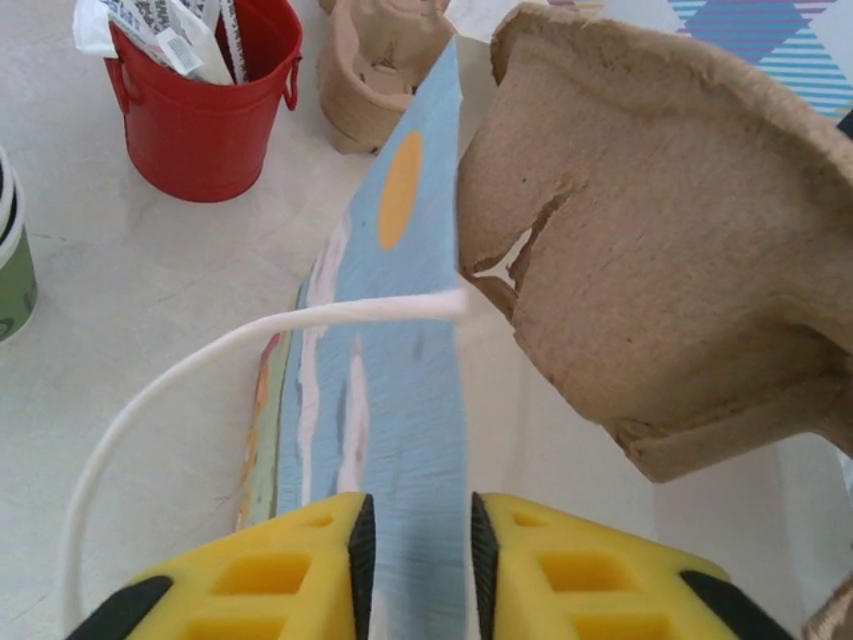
Operator: Suppose a fan blew on the red cup from the side that faces away from the centre of the picture. Which way would it get pushed, right or left? Answer in JSON.
Robot: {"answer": "right"}
Operator: Which sideways direction, left or right, would bring the gripper nearer to the red cup as the camera sees it? Answer in JSON.
Robot: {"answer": "left"}
Operator: Suppose I mirror this picture across its vertical axis. Would the brown pulp cup carrier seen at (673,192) then appear on the right or left? Answer in JSON.
Robot: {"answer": "left"}
Operator: If you guide a person facing the camera toward the brown pulp cup carrier by clock directions, with 12 straight ahead, is it closer to 9 o'clock or 3 o'clock? Answer in JSON.
Robot: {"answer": "9 o'clock"}
Operator: Dragging both straight at the camera, does the brown pulp cup carrier reach it before the red cup? Answer in JSON.
Robot: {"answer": "yes"}
Operator: With depth measured from the camera, does `depth(the red cup) > depth(the brown pulp cup carrier)` hold? Answer in JSON.
Robot: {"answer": "yes"}
